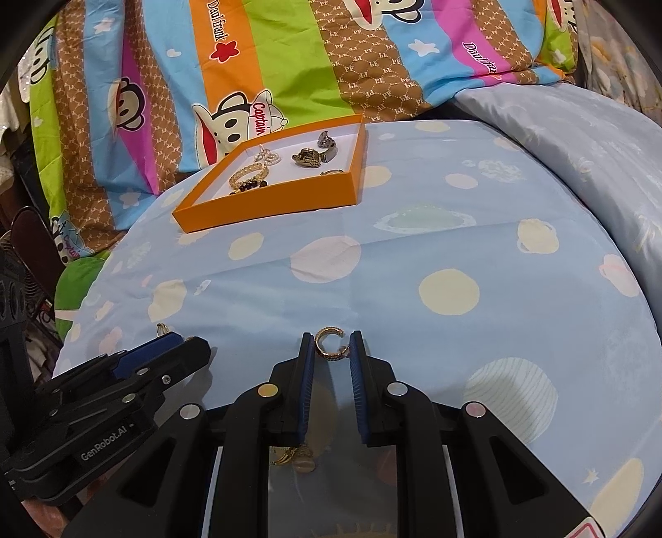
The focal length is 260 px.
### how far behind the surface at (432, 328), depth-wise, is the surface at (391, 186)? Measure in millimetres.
93

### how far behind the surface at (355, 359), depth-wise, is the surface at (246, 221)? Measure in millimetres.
137

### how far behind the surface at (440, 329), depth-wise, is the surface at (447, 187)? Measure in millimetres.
75

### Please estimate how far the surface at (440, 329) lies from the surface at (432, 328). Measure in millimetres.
4

